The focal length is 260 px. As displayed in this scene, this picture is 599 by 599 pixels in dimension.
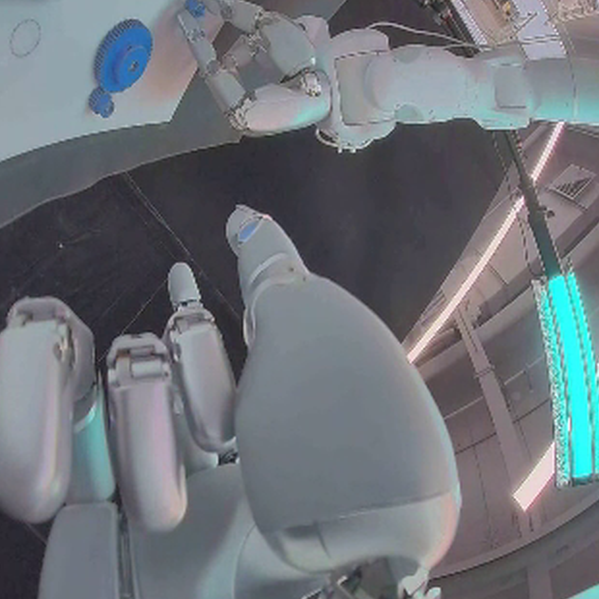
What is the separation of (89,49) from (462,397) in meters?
2.835

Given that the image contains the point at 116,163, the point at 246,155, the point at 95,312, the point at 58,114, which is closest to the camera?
the point at 58,114

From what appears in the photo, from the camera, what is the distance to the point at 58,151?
0.571 feet

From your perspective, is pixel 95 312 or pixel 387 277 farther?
pixel 387 277

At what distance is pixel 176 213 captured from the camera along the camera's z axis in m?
0.863

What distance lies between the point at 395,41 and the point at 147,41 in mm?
649

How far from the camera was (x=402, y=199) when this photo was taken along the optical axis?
93.8 centimetres

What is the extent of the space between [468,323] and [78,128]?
286.3 centimetres

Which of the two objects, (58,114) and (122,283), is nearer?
(58,114)

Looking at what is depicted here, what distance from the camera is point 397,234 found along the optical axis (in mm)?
992

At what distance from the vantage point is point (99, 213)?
0.651 m

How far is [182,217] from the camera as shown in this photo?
0.873 metres

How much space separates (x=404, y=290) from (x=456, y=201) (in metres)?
0.378

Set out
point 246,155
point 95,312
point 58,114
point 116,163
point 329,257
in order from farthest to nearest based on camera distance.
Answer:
point 329,257, point 246,155, point 95,312, point 116,163, point 58,114

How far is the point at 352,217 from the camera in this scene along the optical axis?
3.093ft

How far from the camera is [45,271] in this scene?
491mm

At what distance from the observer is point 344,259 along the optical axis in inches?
39.45

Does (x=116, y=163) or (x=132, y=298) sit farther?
(x=132, y=298)

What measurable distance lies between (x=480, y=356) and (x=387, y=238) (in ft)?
5.559

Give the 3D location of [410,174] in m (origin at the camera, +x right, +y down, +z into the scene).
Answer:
(0.425, -0.371, 0.904)

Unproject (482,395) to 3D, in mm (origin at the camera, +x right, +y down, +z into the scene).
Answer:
(1666, 666, 2002)

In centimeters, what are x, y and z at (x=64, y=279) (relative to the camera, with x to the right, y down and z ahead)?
(-65.4, -5.0, 53.9)

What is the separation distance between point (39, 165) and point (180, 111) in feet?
0.803
